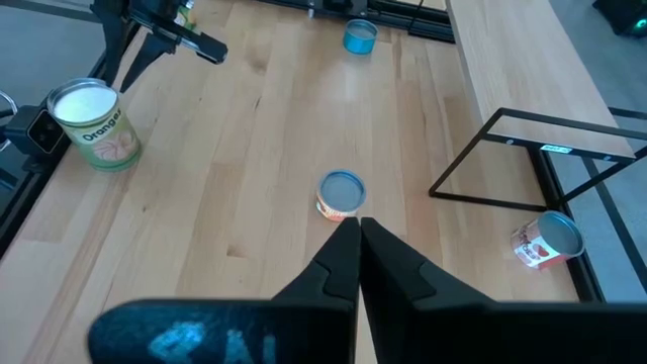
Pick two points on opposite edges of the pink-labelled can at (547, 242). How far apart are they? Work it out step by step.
Real size ≈ 6.0 cm
Edge pixels: (536, 220), (557, 262)
Apparent size = sqrt((557 - 536)^2 + (262 - 220)^2) = 47 px
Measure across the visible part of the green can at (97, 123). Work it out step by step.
Real size ≈ 6.6 cm
Edge pixels: (74, 142), (119, 106)
Apparent size = sqrt((119 - 74)^2 + (142 - 106)^2) = 58 px
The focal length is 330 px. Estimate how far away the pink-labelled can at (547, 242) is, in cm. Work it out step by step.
Depth = focal length * real size / apparent size = 330 * 6.0 / 47 = 42.1 cm
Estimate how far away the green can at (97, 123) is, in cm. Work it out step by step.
Depth = focal length * real size / apparent size = 330 * 6.6 / 58 = 37.6 cm
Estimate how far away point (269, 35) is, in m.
0.627
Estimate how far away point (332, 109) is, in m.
0.553
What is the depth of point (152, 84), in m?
0.517
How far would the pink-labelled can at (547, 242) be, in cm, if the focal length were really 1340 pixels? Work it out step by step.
Depth = focal length * real size / apparent size = 1340 * 6.0 / 47 = 171.1 cm
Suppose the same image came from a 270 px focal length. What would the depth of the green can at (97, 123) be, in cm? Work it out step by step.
Depth = focal length * real size / apparent size = 270 * 6.6 / 58 = 30.7 cm
